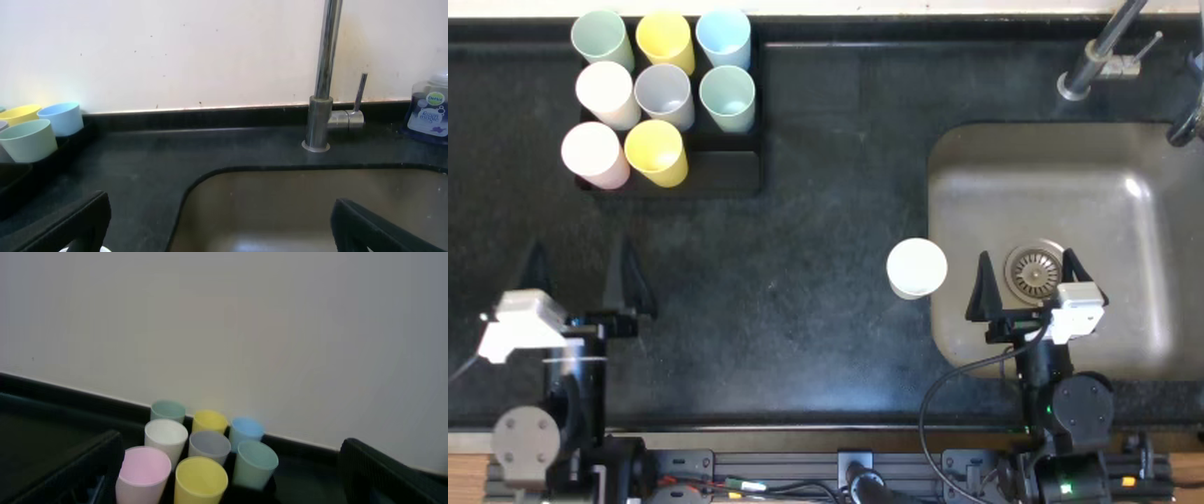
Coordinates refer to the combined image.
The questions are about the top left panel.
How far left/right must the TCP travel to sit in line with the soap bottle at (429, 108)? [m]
About 0.339 m right.
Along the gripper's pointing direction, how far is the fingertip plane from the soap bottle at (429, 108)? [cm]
28.4 cm.
